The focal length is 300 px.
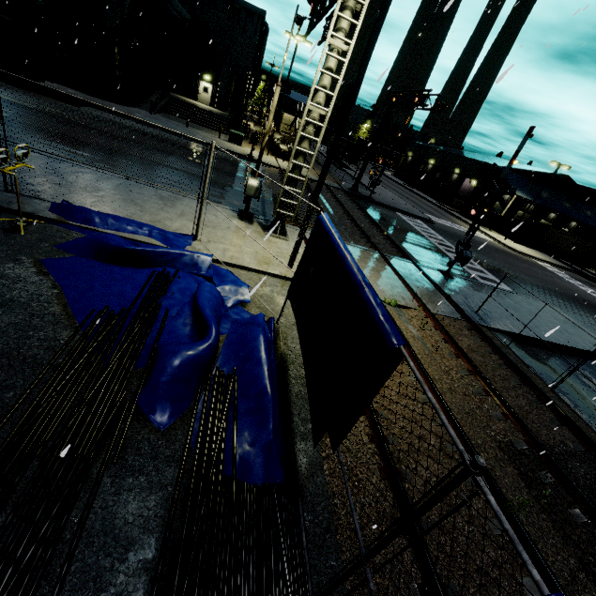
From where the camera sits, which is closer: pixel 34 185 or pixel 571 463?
pixel 571 463

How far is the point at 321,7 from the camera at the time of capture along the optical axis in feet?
39.1

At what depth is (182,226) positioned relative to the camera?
34.5 feet

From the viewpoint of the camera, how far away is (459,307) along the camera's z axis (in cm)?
1262

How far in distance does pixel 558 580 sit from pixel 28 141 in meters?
20.9

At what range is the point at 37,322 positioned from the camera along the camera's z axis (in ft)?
18.0

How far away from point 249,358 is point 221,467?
7.19 ft

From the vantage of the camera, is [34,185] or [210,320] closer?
[210,320]

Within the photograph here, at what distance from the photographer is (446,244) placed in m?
25.4

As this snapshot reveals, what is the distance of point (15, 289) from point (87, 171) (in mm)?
7949

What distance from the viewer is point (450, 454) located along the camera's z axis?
5.99 meters

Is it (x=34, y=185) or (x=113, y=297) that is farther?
(x=34, y=185)

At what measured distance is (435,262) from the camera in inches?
759

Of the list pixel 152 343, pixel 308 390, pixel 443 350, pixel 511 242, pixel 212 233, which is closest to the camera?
pixel 308 390

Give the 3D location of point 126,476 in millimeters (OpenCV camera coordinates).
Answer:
(-2289, 2379, 3996)

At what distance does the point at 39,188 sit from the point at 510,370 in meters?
16.1

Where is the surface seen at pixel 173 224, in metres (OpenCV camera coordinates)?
(-4.31, -2.52, 10.37)

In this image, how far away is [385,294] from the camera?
11591 millimetres

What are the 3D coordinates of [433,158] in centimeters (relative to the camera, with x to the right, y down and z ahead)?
(2659, -2747, 5916)

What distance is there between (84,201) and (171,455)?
902 cm

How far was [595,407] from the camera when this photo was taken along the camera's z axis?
34.3 feet

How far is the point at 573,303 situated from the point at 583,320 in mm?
4263

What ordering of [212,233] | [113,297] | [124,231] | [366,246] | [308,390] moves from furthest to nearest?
[366,246], [212,233], [124,231], [113,297], [308,390]
